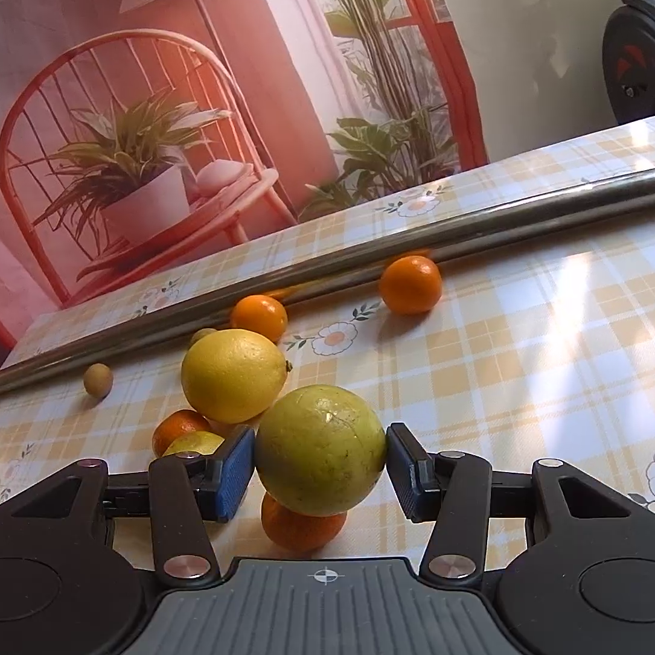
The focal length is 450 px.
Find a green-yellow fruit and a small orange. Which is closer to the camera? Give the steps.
Green-yellow fruit: pixel (320, 451), depth ~ 12.4 cm
Small orange: pixel (302, 529), depth ~ 17.7 cm
Depths: 12.4 < 17.7
Closer: green-yellow fruit
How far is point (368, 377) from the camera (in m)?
0.259
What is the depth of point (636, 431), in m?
0.163
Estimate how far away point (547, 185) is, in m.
0.334
